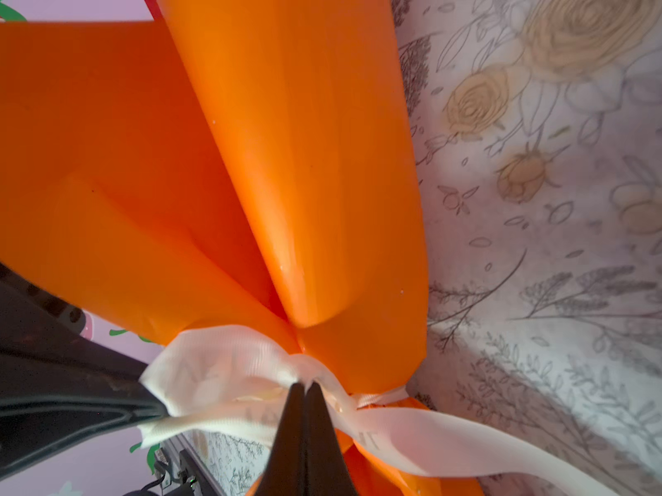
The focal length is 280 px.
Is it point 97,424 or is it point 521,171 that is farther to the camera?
point 521,171

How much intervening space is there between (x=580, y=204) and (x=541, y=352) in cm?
5.8

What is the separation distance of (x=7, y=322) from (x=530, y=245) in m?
0.196

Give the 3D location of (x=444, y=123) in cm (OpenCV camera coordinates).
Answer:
(5.8, -6.0, 14.9)

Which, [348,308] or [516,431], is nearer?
[348,308]

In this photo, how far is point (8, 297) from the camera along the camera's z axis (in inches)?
3.38

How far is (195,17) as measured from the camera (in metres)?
0.081

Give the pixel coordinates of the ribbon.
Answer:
[223,369]

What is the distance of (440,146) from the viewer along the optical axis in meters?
0.151

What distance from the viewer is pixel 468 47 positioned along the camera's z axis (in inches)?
5.47

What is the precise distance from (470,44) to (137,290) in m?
0.177

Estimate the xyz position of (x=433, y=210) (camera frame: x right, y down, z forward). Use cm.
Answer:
(5.5, -1.9, 15.5)

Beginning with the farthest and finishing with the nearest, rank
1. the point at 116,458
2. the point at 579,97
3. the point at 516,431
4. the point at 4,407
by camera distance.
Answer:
the point at 116,458, the point at 516,431, the point at 579,97, the point at 4,407

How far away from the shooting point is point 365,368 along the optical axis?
12.3 centimetres

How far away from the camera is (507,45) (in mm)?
128

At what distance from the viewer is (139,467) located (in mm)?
628

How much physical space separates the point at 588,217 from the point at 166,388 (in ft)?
0.538

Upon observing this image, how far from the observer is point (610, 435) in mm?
114
